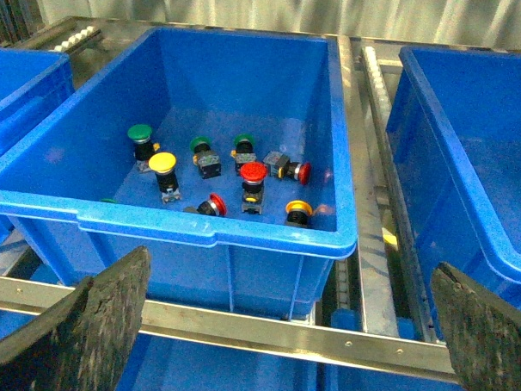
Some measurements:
If the red button at (252, 174) is handed over to where the yellow button at (162, 164) sits, which way does it travel in the image, left or right?
Answer: left
When the yellow button at (162, 164) is dragged toward the photo's centre, which side of it leads, right or left?
Answer: right
